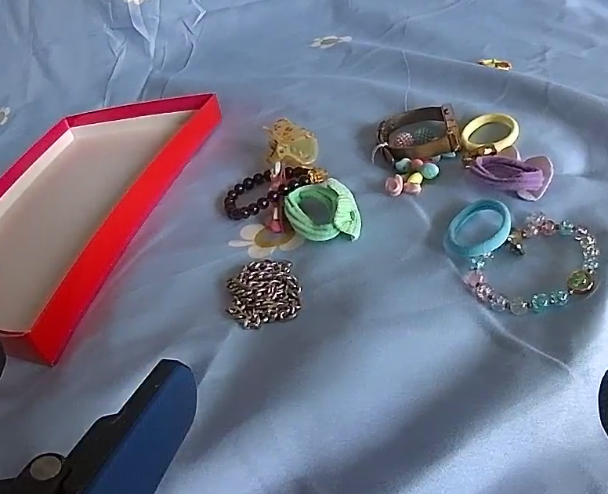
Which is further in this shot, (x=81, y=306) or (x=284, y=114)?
(x=284, y=114)

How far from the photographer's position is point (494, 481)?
139 mm

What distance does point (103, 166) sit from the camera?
430 millimetres

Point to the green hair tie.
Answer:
(323, 216)

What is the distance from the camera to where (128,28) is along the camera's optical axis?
616 millimetres

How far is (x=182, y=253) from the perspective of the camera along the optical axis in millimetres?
293

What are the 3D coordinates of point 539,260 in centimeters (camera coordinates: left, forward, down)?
(-11.0, 20.7, 0.7)

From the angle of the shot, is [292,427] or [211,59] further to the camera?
[211,59]

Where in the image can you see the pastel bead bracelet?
(533,274)

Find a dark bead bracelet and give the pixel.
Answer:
(251, 192)

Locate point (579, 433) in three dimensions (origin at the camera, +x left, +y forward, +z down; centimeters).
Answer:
(-9.4, 14.1, 6.8)

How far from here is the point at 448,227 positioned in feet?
0.778

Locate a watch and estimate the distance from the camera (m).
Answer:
(416,135), 0.315 m

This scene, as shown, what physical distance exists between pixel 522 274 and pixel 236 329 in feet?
0.451

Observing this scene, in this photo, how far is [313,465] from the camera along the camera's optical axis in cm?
16.2

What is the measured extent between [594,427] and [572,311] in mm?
53

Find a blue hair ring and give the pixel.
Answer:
(478, 227)

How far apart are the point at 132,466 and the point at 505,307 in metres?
0.165

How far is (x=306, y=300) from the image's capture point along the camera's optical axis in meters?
0.233

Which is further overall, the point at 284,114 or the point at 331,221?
the point at 284,114

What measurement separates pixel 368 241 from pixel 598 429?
0.151m

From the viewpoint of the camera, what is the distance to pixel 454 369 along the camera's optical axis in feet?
0.579

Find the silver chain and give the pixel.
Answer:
[265, 292]
